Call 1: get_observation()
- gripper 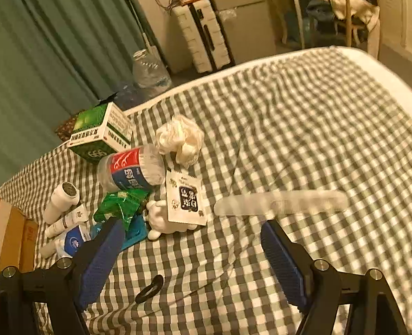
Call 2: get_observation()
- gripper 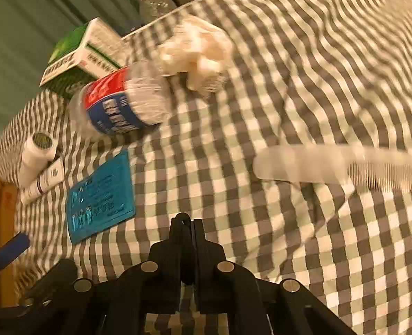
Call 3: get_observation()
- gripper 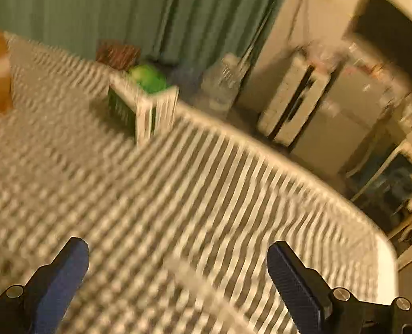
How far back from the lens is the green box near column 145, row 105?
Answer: 35.0 centimetres
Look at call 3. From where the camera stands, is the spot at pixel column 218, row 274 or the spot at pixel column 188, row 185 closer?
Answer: the spot at pixel column 218, row 274
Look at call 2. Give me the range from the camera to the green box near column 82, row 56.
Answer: 17.6 centimetres
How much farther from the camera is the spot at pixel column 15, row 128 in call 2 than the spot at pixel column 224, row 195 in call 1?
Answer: 5.9 centimetres
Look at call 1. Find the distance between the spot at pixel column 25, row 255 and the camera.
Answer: 26.8 centimetres
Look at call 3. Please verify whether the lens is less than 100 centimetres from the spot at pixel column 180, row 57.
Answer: nope
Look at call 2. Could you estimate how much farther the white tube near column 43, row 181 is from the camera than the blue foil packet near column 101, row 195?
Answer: 4.1 centimetres
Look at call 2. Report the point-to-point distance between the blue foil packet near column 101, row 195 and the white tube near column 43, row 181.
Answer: 12.1 centimetres
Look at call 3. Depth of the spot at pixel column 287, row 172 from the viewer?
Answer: 42.3 centimetres
